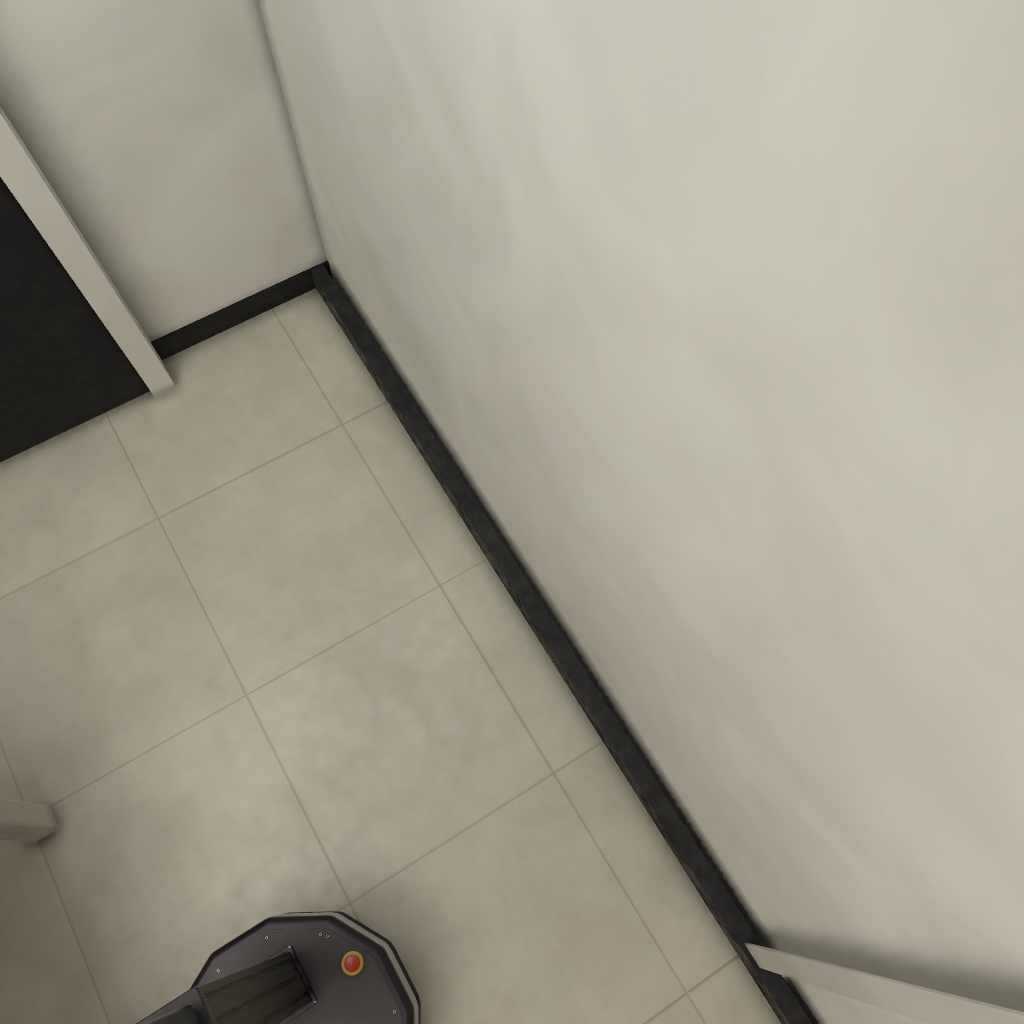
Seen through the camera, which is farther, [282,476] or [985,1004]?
[282,476]

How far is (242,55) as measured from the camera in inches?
82.18

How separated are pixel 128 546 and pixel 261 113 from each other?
123.7cm

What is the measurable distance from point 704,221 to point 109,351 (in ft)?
6.880

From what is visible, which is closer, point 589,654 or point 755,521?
point 755,521

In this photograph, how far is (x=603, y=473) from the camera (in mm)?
1515

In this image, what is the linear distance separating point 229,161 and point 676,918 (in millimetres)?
2238

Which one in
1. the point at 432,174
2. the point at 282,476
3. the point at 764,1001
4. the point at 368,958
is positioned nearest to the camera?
the point at 432,174

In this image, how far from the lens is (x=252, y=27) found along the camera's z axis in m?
2.043

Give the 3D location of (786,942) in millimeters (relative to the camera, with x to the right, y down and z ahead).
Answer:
(609, 956, 1976)

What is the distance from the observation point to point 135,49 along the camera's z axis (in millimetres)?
1937

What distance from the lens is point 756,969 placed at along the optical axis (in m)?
2.089

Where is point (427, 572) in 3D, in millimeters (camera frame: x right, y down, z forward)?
(-241, 173, 2539)

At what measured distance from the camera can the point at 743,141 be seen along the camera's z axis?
30.37 inches

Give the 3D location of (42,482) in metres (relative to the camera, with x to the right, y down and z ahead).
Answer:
(-1.382, -0.087, 2.621)

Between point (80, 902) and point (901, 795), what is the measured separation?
1.985 metres

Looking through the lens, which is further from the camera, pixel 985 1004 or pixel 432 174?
pixel 432 174

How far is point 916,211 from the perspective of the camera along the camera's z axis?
642 mm

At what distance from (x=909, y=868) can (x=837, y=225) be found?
909 mm

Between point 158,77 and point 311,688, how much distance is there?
153.6 cm

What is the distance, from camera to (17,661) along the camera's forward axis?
95.22 inches

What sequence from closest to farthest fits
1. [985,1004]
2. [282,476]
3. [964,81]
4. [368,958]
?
[964,81] → [985,1004] → [368,958] → [282,476]

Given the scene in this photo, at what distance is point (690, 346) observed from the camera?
1032 millimetres
